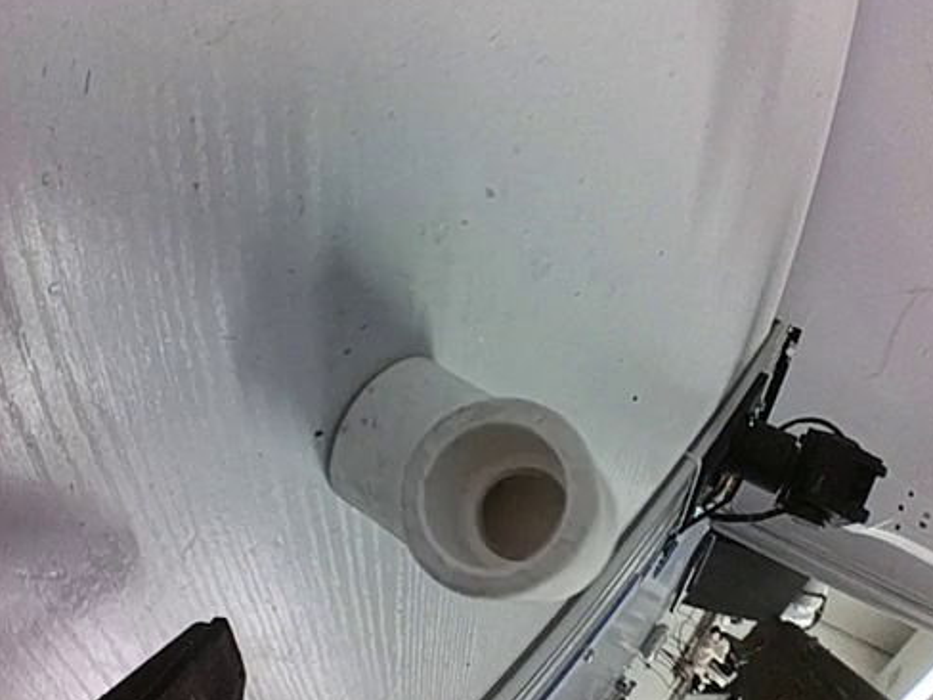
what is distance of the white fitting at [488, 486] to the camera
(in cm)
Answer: ~11.5 centimetres
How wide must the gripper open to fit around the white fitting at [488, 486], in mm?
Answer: ~35 millimetres
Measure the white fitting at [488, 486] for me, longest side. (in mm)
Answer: ~60 millimetres
